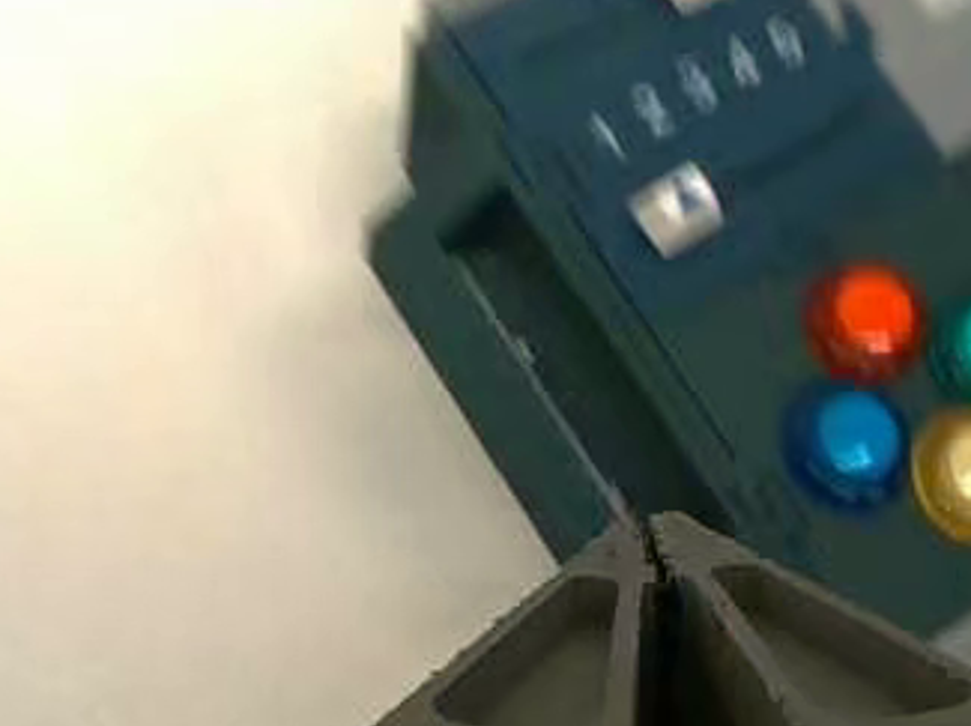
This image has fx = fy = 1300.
### What's the actual width across the blue button at (x=849, y=437)?
My estimate is 1.0 in.

### How far away does the blue button at (x=849, y=437) sit from the point where this was shot?
Maybe 12.4 in.

